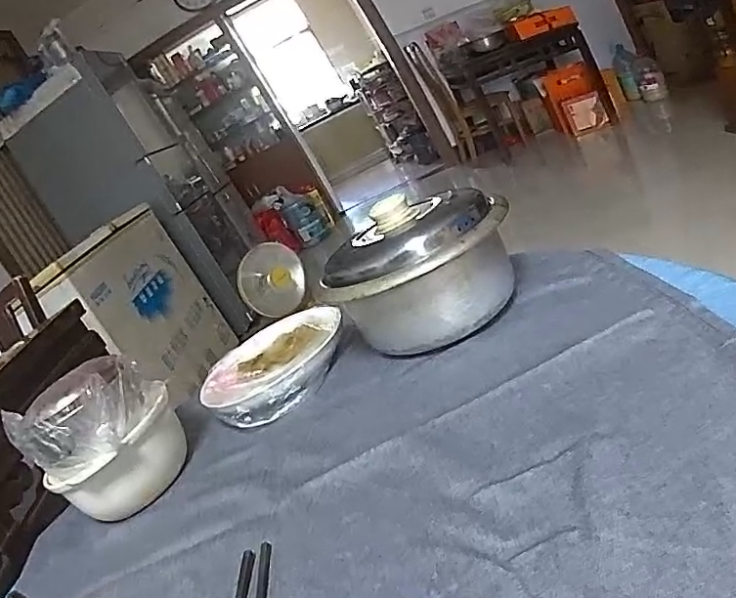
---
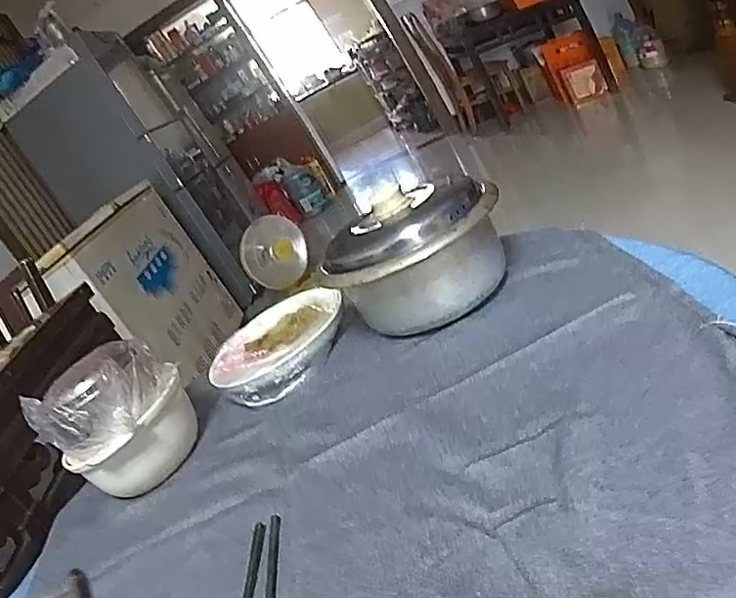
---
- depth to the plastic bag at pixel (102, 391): 0.61 m
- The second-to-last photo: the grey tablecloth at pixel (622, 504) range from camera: 0.31 m
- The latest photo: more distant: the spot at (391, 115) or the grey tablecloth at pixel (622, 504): the spot at (391, 115)
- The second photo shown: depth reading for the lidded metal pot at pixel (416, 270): 0.59 m
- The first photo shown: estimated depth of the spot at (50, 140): 2.80 m
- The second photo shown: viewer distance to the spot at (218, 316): 2.67 m
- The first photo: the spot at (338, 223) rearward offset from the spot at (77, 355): 3.62 m
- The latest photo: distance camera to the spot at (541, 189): 2.68 m
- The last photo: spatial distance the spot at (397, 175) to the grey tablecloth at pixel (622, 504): 3.96 m
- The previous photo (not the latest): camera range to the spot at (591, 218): 2.44 m
